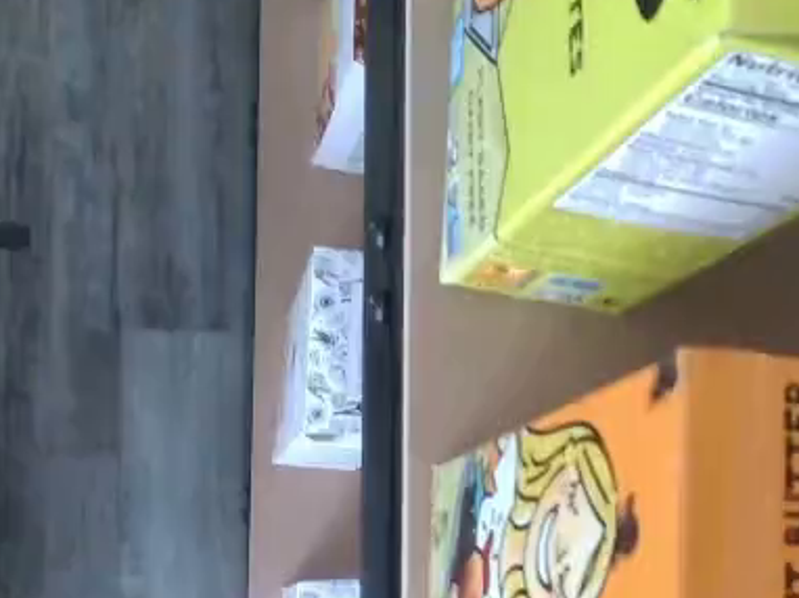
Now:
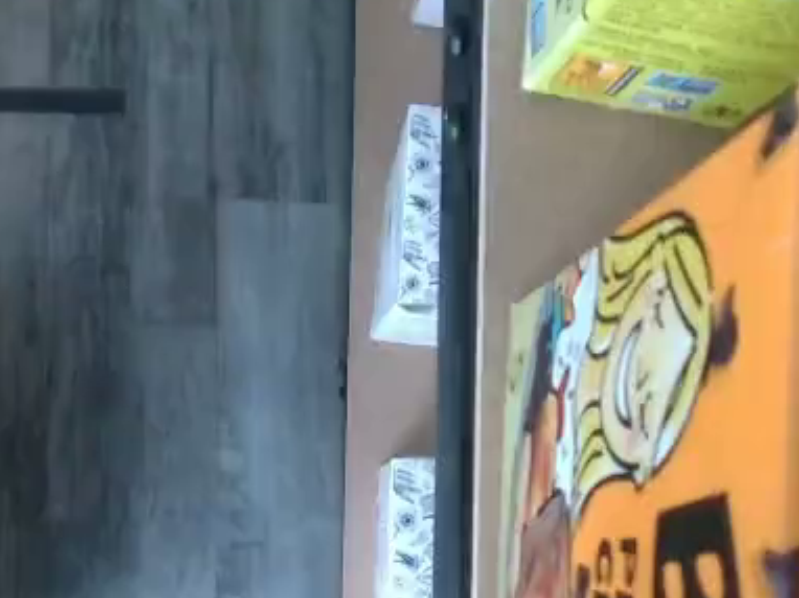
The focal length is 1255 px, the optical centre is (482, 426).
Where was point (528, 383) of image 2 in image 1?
[452, 541]
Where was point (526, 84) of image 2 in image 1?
[443, 279]
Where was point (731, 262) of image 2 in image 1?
[630, 473]
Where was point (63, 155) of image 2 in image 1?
out of view
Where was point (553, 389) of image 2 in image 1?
[478, 549]
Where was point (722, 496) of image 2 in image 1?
out of view
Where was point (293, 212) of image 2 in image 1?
[197, 341]
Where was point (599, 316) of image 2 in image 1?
[519, 494]
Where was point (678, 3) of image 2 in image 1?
[573, 232]
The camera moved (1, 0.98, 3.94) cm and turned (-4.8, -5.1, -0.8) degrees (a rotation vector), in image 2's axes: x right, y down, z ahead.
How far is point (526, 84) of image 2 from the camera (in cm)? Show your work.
Match in image 1: (443, 279)
Lens distortion: small
Without the rotation = (443, 279) rotated by (4.8, 5.1, 0.8) degrees = (558, 171)
Disparity in y = 171 - 84 = 87 px
Pixels from centre = 171 - 426 = -255 px
Depth = (focal length × move down - pixels from centre × move ahead) / disparity = (1255 × 0.98 - (-255) × 3.94) / 87 = (1229.9 - (-1004.7)) / 87 = 2234.6 / 87 = 25.7 cm
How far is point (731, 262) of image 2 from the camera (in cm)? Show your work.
Match in image 1: (630, 473)
Lens distortion: small
Without the rotation = (630, 473) rotated by (4.8, 5.1, 0.8) degrees = (745, 371)
Disparity in y = 371 - 262 = 109 px
Pixels from centre = 371 - 426 = -55 px
Depth = (focal length × move down - pixels from centre × move ahead) / disparity = (1255 × 0.98 - (-55) × 3.94) / 109 = (1229.9 - (-216.7)) / 109 = 1446.6 / 109 = 13.3 cm
